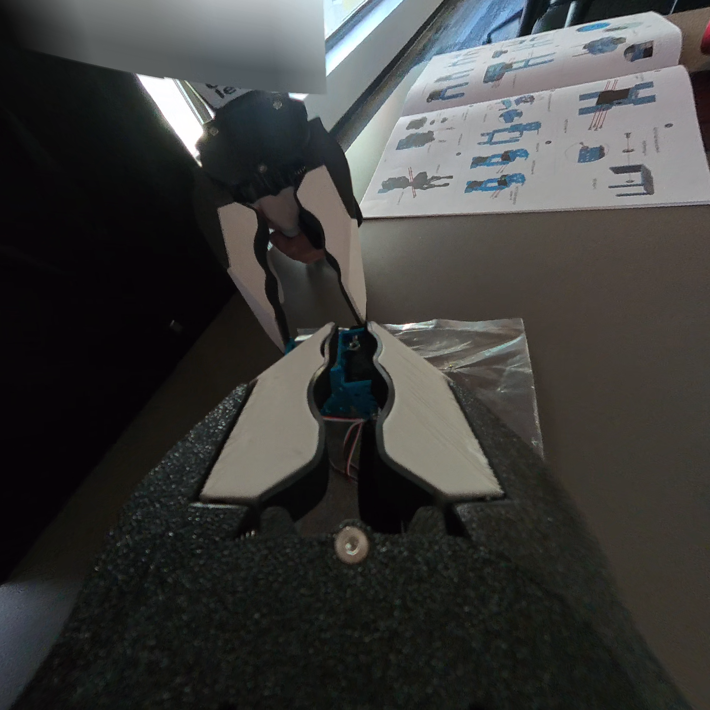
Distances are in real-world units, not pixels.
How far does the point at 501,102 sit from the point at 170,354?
460 millimetres

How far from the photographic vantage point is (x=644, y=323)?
185 mm

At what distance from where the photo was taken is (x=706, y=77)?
28.3cm

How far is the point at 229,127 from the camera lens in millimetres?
188

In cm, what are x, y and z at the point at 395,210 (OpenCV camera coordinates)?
(4.3, -15.1, 31.3)

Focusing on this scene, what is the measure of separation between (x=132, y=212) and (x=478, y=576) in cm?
29.9

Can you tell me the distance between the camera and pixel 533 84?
352mm

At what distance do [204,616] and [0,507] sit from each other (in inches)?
10.54

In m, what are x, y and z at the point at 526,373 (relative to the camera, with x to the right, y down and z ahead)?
(0.109, 0.012, 0.189)

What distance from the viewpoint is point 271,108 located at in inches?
7.37

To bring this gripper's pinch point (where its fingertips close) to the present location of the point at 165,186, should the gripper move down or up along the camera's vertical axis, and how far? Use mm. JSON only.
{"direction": "up", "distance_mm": 124}

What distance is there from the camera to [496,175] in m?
0.30

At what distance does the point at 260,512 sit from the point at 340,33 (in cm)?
341.6

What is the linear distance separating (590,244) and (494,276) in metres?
0.07

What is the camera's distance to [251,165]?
0.609 feet

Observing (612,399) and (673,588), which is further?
(612,399)

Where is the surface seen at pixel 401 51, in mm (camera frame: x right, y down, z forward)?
(415, -2688, 2643)

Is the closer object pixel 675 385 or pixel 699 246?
pixel 675 385

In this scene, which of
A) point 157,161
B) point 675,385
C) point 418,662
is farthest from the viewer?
point 157,161

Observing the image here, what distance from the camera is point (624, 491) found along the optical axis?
14.6 cm

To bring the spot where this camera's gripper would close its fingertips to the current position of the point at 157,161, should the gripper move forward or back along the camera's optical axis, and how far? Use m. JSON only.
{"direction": "forward", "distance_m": 0.086}

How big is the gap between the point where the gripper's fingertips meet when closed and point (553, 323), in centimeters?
14.4

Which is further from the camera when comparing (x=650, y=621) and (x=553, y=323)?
(x=553, y=323)

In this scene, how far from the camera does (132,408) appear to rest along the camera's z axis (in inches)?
10.19

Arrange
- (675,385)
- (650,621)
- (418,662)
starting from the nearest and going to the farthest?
1. (418,662)
2. (650,621)
3. (675,385)

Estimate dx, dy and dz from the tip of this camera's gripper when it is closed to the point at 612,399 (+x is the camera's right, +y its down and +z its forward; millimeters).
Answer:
(146, 40, 16)
